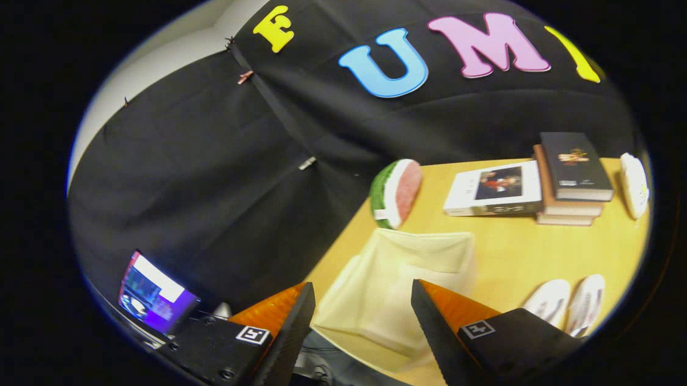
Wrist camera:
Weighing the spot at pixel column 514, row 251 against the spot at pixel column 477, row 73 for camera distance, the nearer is the spot at pixel column 514, row 251.
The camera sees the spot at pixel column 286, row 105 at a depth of 1007 millimetres.
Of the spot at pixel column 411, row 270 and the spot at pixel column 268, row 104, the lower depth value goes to the spot at pixel column 411, row 270.
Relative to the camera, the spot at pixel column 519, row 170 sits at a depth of 385 millimetres.
